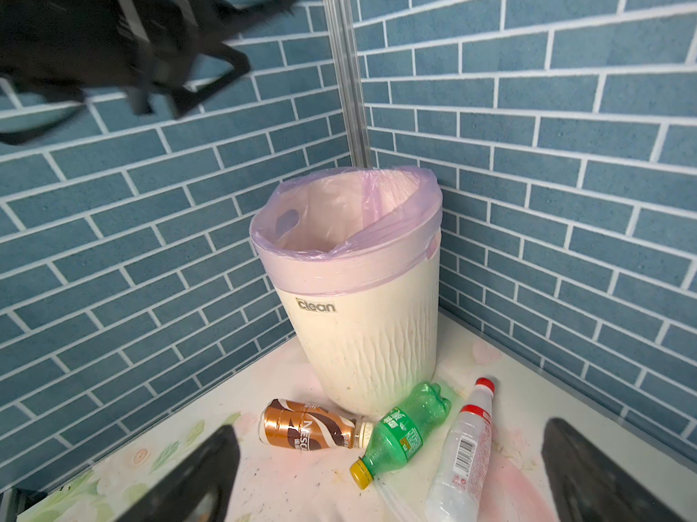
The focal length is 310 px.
A list of the two items meant to run from right to left was accidentally written left to right. Which item heads that mistaken list, the brown Nescafe bottle at (298, 425) or the green bottle at (414, 418)? Format: JSON
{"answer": "the brown Nescafe bottle"}
If this photo were printed on thin paper and viewed from the printed side, on which side would the white plastic bottle at (457, 486) be: right or left? Format: JSON
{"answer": "right"}
Which way should I push the green bottle at (414, 418) to get it farther from the brown Nescafe bottle at (298, 425): right or left, from the camera's view? Format: JSON
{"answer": "right"}
